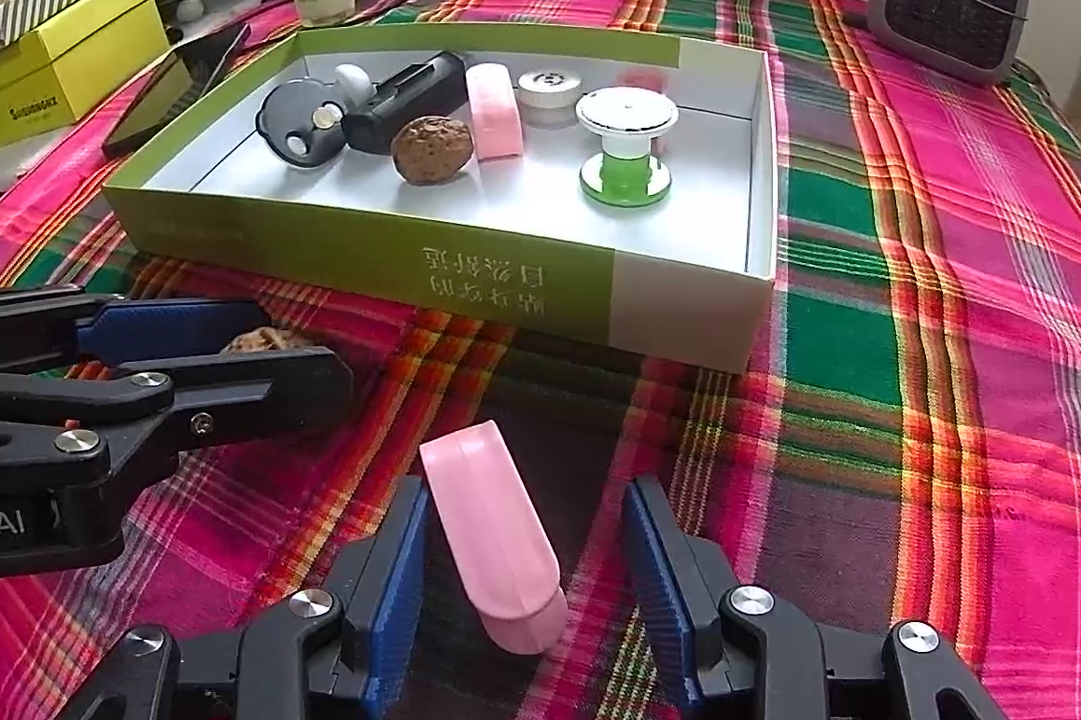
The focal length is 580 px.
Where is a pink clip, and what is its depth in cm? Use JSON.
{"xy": [504, 554], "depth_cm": 10.1}
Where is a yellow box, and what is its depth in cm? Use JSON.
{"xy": [115, 45], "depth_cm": 36.7}
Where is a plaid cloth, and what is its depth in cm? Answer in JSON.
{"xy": [971, 428], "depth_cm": 12.8}
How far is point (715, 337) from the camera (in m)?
0.139
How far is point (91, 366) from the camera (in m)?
0.169
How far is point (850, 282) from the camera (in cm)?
16.6
